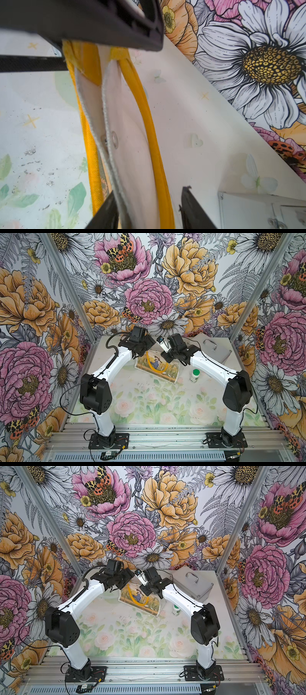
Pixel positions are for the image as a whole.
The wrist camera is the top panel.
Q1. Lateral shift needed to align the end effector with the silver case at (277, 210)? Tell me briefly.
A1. Just about 0.171m to the right.

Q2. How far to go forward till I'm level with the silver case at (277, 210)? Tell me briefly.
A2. Roughly 0.042m.

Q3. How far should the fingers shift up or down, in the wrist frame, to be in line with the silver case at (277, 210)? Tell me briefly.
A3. Target offset 0.090m down.

